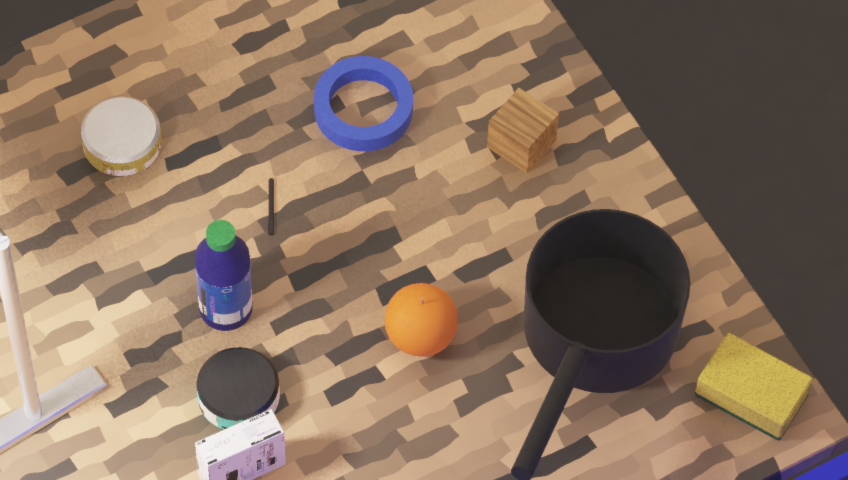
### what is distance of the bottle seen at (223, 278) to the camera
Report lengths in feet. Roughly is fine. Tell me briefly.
Estimated at 10 feet.

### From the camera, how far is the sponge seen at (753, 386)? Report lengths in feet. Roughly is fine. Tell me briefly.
Around 10 feet.

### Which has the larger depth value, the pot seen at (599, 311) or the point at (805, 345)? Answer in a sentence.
The point at (805, 345) is the more distant one.

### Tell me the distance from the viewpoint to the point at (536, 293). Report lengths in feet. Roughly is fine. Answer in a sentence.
Its depth is about 11 feet.

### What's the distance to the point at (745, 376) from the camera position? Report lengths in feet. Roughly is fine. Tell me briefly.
Maybe 10 feet.

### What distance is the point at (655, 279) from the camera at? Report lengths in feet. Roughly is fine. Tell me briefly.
11 feet.

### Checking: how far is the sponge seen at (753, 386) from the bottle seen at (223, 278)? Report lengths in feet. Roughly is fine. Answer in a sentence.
I get 2 feet.

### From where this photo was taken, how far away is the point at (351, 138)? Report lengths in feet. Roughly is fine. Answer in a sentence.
It's roughly 11 feet from the lens.

